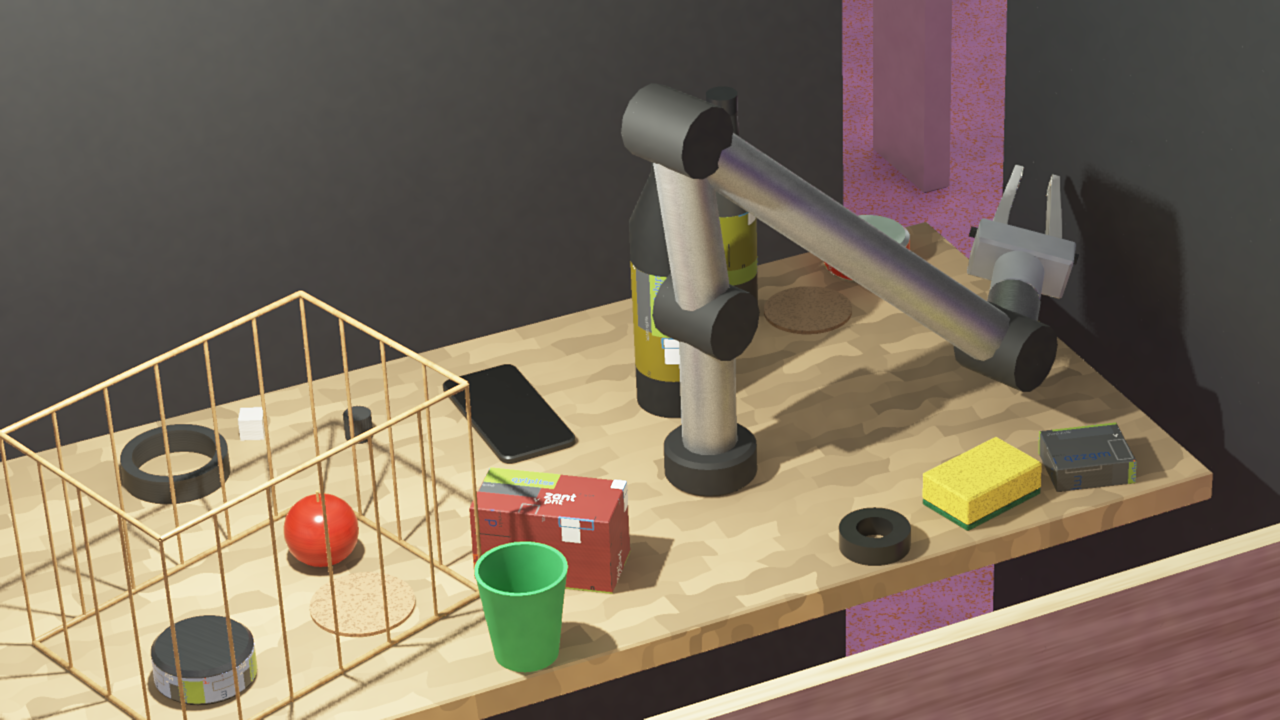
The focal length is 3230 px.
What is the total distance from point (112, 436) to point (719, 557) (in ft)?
1.730

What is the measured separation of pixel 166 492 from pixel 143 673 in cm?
33.2

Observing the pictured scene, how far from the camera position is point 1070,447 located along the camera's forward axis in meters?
2.870

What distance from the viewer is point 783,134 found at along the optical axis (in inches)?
134.43

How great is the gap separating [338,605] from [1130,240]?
873mm

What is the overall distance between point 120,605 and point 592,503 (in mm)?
413

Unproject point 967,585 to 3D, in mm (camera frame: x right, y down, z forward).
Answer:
(403, 277, 3978)

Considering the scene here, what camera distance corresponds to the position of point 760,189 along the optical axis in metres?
2.724

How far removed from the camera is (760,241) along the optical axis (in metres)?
3.467

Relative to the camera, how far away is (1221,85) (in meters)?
2.879

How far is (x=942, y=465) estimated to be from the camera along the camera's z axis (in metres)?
2.836

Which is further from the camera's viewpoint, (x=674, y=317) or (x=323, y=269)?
(x=323, y=269)

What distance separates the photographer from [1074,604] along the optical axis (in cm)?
243.1

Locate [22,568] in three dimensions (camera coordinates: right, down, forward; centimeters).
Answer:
(-51.0, 17.2, 267.2)

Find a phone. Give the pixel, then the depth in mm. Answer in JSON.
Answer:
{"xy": [511, 414], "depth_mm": 2983}

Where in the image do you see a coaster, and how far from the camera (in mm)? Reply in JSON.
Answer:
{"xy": [808, 310], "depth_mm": 3133}

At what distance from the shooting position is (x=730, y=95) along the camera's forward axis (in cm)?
303.0

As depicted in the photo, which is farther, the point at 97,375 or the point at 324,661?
the point at 97,375

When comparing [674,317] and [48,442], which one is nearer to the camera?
[674,317]
